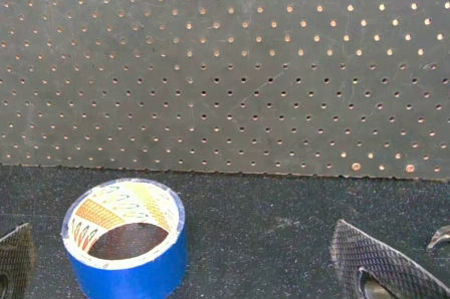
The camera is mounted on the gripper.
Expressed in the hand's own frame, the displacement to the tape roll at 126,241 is 53 mm left, 153 mm down and 132 mm forward.
